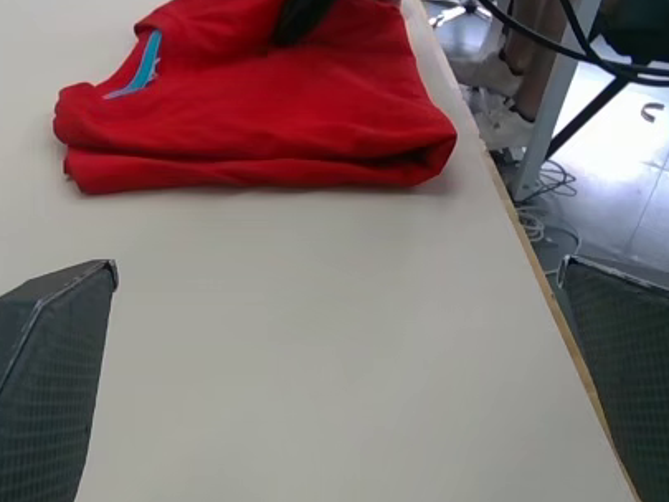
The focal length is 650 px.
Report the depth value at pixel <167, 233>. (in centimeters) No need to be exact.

30

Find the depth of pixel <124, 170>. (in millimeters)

318

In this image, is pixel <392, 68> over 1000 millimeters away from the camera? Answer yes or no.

No.

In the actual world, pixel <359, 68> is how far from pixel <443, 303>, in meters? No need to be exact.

0.21

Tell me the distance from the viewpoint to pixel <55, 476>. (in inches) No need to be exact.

3

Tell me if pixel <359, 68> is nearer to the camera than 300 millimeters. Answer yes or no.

No.

